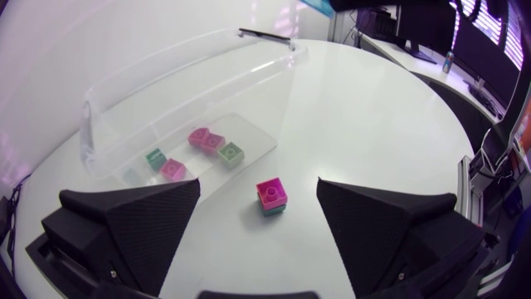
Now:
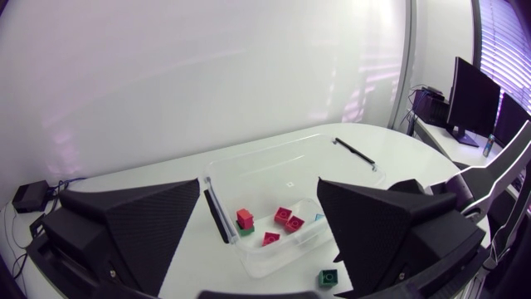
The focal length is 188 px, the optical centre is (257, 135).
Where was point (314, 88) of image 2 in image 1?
[232, 7]
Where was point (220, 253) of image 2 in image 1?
hidden
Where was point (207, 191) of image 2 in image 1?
[87, 118]
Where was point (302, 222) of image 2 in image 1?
[221, 138]
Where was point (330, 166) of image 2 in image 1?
[243, 65]
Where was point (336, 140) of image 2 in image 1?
[241, 31]
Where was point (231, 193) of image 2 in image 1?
[125, 120]
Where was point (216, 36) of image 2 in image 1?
out of view
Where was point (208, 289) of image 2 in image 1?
hidden
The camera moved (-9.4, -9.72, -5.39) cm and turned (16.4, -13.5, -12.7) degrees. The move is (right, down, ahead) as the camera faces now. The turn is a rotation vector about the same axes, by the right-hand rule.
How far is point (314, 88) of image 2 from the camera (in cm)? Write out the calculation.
Match in image 1: (232, 7)
Lens distortion: too large to triangulate
Depth by eye: about 77.8 cm
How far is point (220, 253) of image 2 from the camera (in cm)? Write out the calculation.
Match in image 1: hidden, so can't triangulate
Depth by eye: about 32.4 cm
